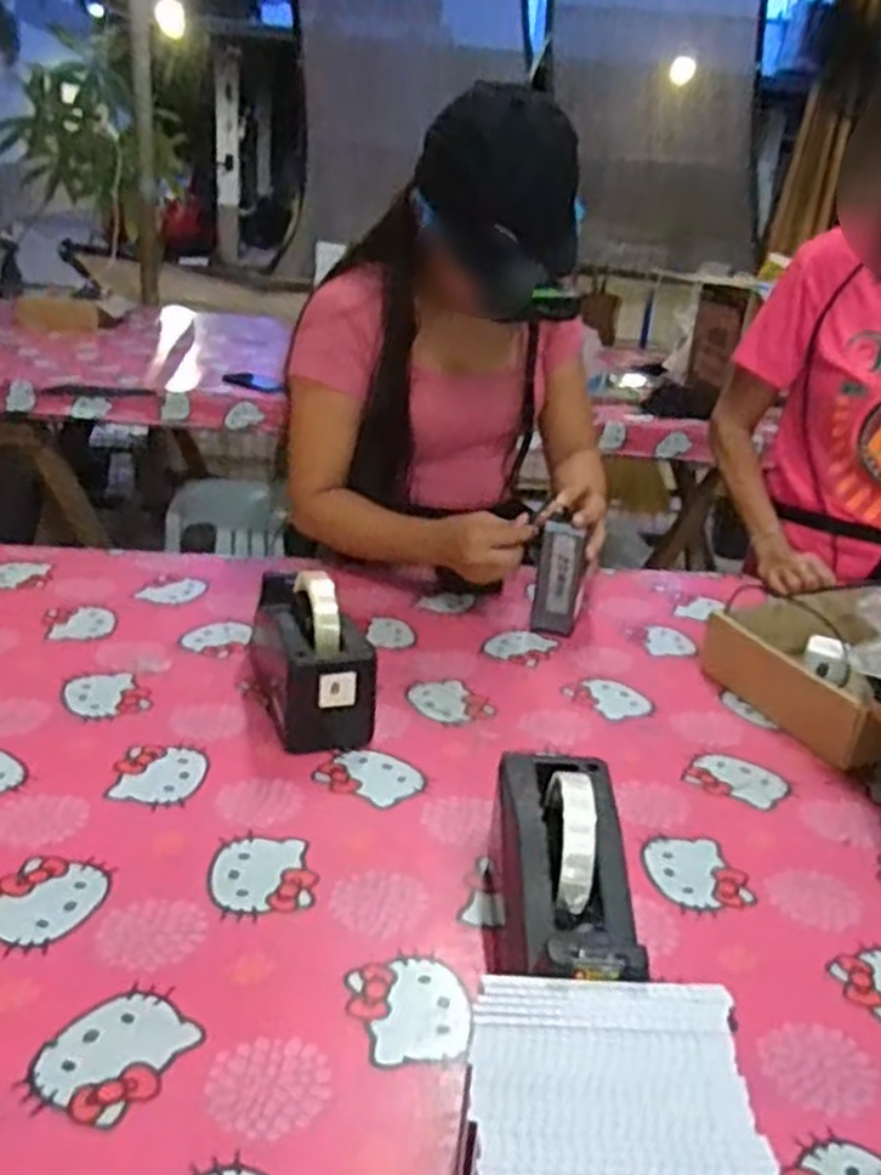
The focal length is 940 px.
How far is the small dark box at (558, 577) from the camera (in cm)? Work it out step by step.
Endpoints: (567, 521), (553, 635)
True span ≈ 12.7 cm
Span in the image = √((567 - 553)² + (635 - 521)²) = 115 px
Depth = focal length × true span / span in the image = 940 × 12.7 / 115 = 103.8 cm
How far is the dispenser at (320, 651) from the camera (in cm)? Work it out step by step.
Endpoints: (312, 570), (312, 753)
True span ≈ 16.8 cm
Span in the image = 753 - 570 = 183 px
Depth = focal length × true span / span in the image = 940 × 16.8 / 183 = 86.3 cm
